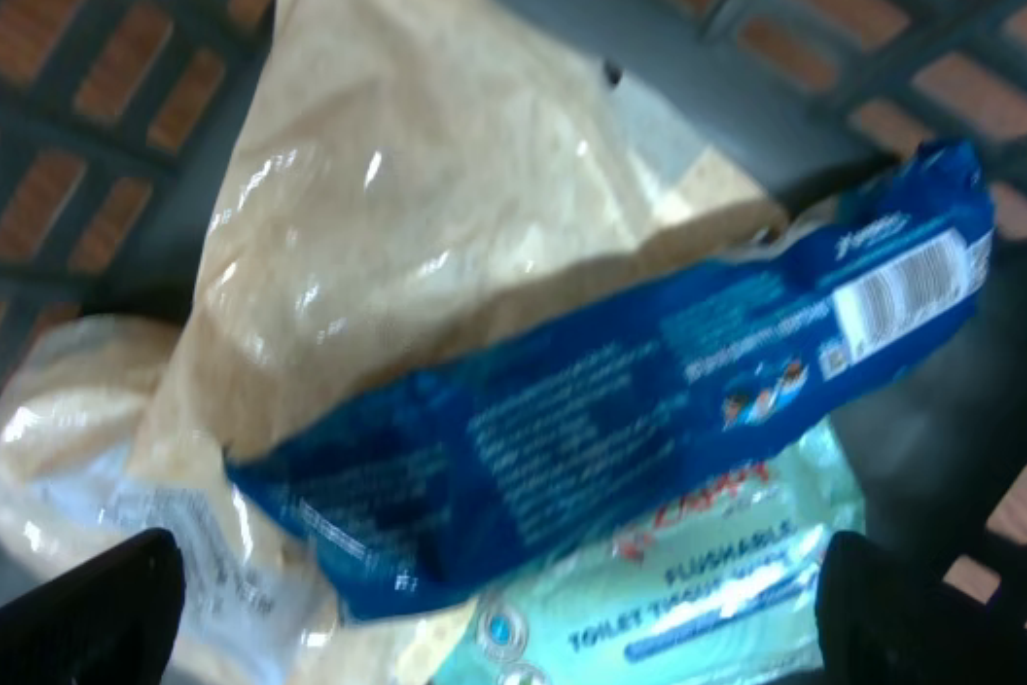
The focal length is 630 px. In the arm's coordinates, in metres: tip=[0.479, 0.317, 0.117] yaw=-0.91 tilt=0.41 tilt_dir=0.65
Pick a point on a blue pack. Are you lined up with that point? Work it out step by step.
Blue pack: pixel (485, 464)
Spot straight below the gripper: (485, 492)
Offset right in the image ≈ 0.001 m
Offset up in the image ≈ 0.006 m
Image right, in the arm's axes = (cos(yaw), sin(yaw)) = (cos(-0.91), sin(-0.91)) = (0.614, -0.790)
Image up, in the arm's axes = (-sin(yaw), cos(yaw)) = (0.790, 0.614)
Move = offset right · image right + offset up · image up = 0.001 · (0.614, -0.790) + 0.006 · (0.790, 0.614) = (0.005, 0.003) m
New position = tip + move = (0.479, 0.317) + (0.005, 0.003) = (0.484, 0.320) m
Distance to move = √(0.005² + 0.003²) = 0.006 m
Lined up (within 0.02 m)? 0.006 < 0.02, so yes
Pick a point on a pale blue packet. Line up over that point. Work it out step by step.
Pale blue packet: pixel (672, 610)
Spot straight below the gripper: (485, 492)
Offset right in the image ≈ 0.047 m
Offset up in the image ≈ -0.037 m
Image right, in the arm's axes = (cos(yaw), sin(yaw)) = (cos(-0.91), sin(-0.91)) = (0.614, -0.790)
Image up, in the arm's axes = (-sin(yaw), cos(yaw)) = (0.790, 0.614)
Move = offset right · image right + offset up · image up = 0.047 · (0.614, -0.790) + (-0.037) · (0.790, 0.614) = (0.000, -0.060) m
New position = tip + move = (0.479, 0.317) + (0.000, -0.060) = (0.479, 0.257) m
Distance to move = √(0.000² + (-0.060)²) = 0.060 m
Lined up before moving (within 0.02 m)? 0.060 ≥ 0.02, so no
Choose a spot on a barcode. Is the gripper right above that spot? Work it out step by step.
Barcode: pixel (913, 288)
Spot straight below the gripper: (485, 492)
Offset right in the image ≈ 0.098 m
Offset up in the image ≈ 0.044 m
Image right, in the arm's axes = (cos(yaw), sin(yaw)) = (cos(-0.91), sin(-0.91)) = (0.614, -0.790)
Image up, in the arm's axes = (-sin(yaw), cos(yaw)) = (0.790, 0.614)
Move = offset right · image right + offset up · image up = 0.098 · (0.614, -0.790) + 0.044 · (0.790, 0.614) = (0.095, -0.050) m
New position = tip + move = (0.479, 0.317) + (0.095, -0.050) = (0.574, 0.267) m
Distance to move = √(0.095² + (-0.050)²) = 0.107 m
Lined up (within 0.02 m)? 0.107 ≥ 0.02, so no
